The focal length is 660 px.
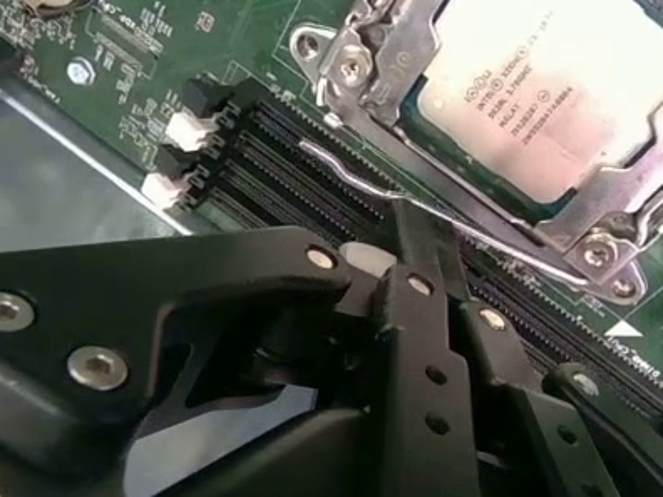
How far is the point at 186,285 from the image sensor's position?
90 millimetres

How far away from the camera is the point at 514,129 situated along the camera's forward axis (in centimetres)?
14.0

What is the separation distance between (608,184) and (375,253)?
0.175 feet

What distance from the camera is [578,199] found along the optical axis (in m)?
0.144

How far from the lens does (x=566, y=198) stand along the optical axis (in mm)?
144

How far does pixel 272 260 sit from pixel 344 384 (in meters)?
0.024

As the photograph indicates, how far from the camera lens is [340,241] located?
0.180 metres

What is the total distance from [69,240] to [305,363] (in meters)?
0.088

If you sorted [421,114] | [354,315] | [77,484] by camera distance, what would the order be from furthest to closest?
[421,114], [354,315], [77,484]

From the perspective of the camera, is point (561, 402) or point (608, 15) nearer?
point (561, 402)

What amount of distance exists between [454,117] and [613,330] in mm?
69

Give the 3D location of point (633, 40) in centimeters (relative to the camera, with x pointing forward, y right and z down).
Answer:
(12.4, 5.7, -3.9)

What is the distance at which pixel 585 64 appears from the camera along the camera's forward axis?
0.423 ft

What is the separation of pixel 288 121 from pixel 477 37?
0.053 metres

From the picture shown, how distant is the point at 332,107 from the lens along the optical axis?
0.160 meters

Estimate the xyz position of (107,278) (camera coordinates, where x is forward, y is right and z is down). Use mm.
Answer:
(85, -28, 4)

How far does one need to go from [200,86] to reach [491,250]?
0.081 metres

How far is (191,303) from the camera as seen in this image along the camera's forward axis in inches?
3.49

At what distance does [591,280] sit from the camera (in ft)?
0.506

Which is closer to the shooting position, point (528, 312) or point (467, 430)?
point (467, 430)

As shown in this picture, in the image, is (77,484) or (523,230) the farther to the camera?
(523,230)

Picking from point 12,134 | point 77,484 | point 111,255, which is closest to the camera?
point 77,484

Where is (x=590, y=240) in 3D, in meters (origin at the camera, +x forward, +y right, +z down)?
(0.147, 0.059, -0.002)
